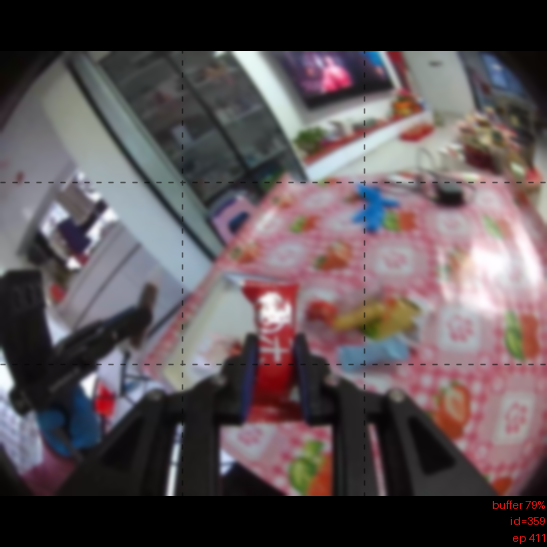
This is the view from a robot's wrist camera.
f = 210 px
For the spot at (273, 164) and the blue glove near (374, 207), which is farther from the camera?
The spot at (273, 164)

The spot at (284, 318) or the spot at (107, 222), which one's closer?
The spot at (284, 318)

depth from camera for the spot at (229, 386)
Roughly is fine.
Around 76 millimetres

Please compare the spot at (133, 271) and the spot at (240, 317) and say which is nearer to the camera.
The spot at (240, 317)

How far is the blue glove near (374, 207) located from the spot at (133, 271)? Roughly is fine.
Around 1497 millimetres

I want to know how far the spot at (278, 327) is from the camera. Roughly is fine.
Around 110 millimetres

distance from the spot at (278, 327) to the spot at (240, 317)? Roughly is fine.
Around 323 millimetres

